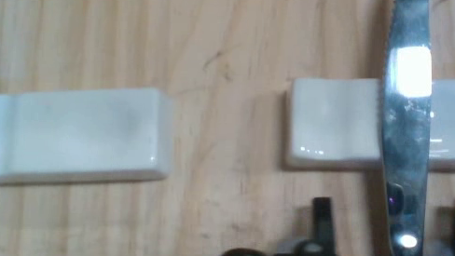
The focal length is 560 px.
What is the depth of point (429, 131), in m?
0.197
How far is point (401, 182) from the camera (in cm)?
19.5
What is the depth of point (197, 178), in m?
0.213
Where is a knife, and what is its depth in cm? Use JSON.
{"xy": [406, 83], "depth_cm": 20.0}
